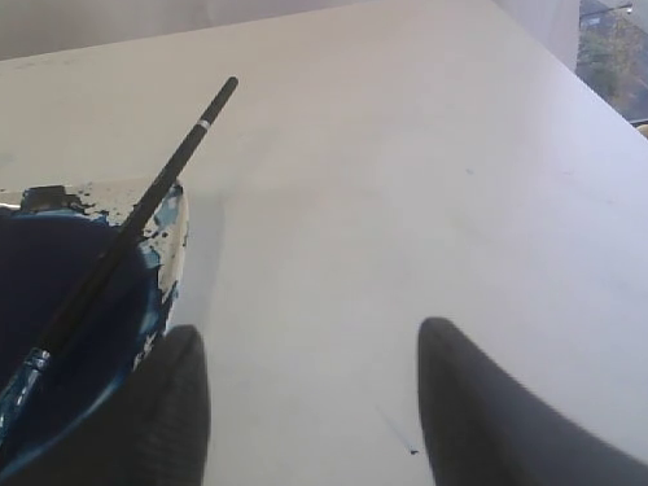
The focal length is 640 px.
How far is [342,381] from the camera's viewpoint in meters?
0.308

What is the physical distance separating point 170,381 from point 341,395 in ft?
0.700

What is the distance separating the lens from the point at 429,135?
46.7 cm

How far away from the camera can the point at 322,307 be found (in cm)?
34.5

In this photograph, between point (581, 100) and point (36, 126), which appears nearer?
point (581, 100)

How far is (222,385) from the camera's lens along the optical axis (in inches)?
12.31

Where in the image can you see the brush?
(99,267)

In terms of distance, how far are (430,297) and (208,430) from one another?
0.233 metres

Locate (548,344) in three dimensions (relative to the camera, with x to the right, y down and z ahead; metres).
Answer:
(0.106, 0.047, 0.313)

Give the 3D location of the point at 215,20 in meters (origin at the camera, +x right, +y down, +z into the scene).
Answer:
(-0.132, -0.271, 0.759)

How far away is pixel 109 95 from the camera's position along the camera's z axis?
57.8 centimetres

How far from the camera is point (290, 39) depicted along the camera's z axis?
633 mm

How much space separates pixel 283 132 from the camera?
1.613 feet

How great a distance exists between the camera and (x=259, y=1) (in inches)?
29.41

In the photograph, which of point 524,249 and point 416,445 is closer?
point 416,445

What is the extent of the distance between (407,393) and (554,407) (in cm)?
6.2

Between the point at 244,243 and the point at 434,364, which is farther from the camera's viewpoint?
the point at 244,243

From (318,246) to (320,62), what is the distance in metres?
0.261
